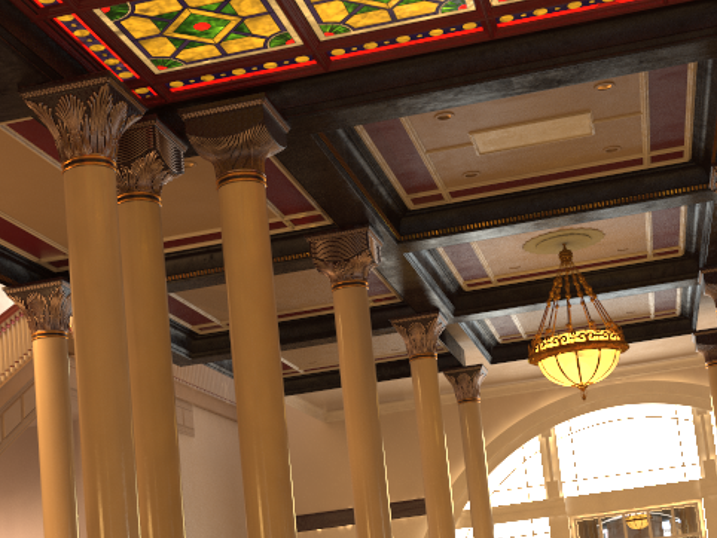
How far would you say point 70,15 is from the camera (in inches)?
345

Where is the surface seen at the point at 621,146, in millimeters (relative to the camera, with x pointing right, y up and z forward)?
(2489, 1151, 12347)

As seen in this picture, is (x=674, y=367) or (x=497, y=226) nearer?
(x=497, y=226)

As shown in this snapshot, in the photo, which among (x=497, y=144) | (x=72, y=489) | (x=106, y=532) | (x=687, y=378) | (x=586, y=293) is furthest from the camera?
(x=687, y=378)

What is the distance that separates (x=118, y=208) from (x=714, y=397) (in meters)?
12.6

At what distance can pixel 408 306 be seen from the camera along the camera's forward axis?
17.2 metres

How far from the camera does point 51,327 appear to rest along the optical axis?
532 inches

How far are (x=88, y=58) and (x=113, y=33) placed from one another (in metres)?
0.38

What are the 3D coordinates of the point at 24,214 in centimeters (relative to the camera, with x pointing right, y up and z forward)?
(-313, 49, 1243)

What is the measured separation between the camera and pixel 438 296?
628 inches

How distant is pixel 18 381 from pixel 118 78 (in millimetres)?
8232

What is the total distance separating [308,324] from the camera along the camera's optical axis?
17519mm

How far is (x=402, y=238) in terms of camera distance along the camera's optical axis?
44.5ft

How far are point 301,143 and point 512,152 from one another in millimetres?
2495

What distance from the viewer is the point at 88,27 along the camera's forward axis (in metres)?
8.92

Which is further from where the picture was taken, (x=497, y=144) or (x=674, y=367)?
(x=674, y=367)

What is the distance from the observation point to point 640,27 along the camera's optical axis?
31.4 ft

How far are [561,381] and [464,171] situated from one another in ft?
11.1

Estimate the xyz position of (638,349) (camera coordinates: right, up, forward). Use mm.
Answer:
(5112, -1469, 23147)

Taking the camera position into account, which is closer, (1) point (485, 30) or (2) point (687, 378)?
(1) point (485, 30)

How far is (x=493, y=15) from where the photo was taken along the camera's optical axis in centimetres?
929

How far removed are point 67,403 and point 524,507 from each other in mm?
12943

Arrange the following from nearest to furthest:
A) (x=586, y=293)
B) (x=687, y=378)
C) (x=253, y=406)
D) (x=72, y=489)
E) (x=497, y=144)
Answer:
1. (x=253, y=406)
2. (x=497, y=144)
3. (x=72, y=489)
4. (x=586, y=293)
5. (x=687, y=378)
